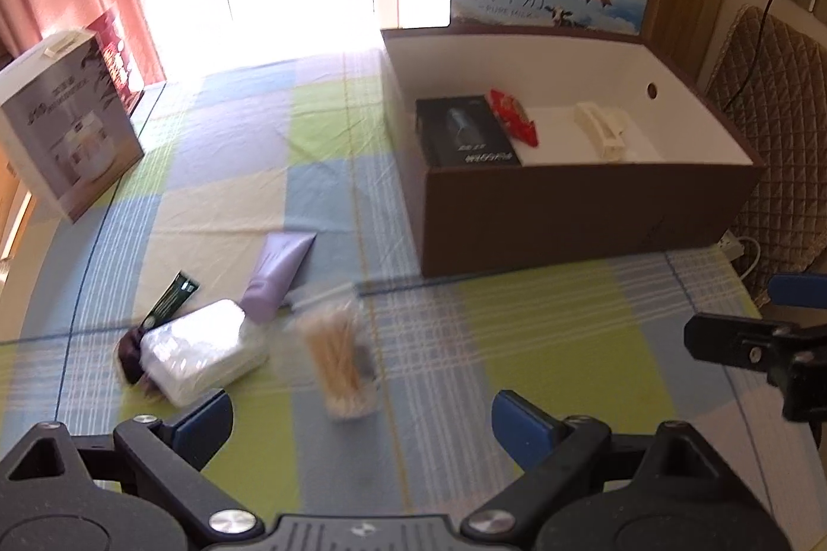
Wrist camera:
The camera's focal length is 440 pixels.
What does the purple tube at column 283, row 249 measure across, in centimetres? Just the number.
3.3

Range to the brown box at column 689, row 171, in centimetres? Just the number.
27.4

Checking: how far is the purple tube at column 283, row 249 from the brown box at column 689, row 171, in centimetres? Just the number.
35.2

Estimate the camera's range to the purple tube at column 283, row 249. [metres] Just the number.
0.379

